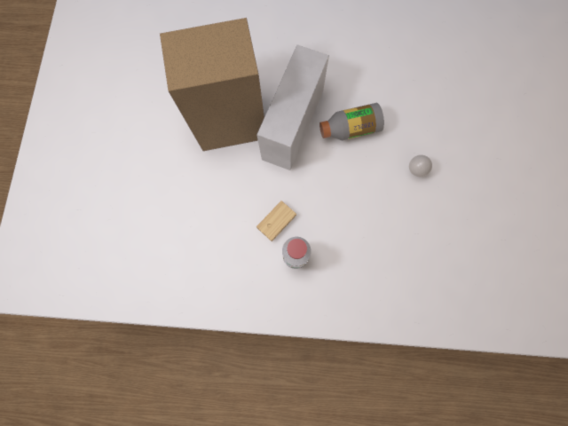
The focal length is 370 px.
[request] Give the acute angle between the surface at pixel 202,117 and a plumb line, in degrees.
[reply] 0
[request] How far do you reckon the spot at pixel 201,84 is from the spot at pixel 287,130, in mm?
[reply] 153
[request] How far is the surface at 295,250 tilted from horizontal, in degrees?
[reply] 0
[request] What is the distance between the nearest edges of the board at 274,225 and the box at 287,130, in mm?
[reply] 63
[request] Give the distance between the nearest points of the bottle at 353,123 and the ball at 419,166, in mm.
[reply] 74
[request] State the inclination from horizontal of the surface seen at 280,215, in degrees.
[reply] 0
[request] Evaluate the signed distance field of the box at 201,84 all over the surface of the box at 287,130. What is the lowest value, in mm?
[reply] 6
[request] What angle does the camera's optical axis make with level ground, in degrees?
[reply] 77
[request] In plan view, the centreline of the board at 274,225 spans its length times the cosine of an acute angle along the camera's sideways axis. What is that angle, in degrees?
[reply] 47
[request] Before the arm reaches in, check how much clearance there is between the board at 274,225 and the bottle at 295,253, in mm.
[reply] 25
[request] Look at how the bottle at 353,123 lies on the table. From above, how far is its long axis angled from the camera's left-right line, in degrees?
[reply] 14
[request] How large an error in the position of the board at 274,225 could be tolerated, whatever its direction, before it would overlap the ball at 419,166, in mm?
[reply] 221
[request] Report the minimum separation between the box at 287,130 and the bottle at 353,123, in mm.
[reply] 20
